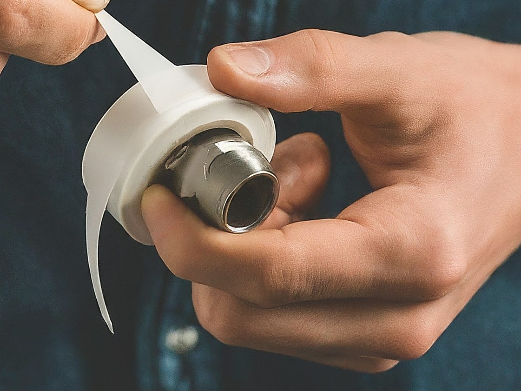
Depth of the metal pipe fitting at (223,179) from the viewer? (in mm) Approximately 255 mm
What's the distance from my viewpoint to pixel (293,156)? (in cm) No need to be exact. Approximately 33 cm
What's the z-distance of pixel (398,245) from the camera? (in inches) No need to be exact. Approximately 11 in
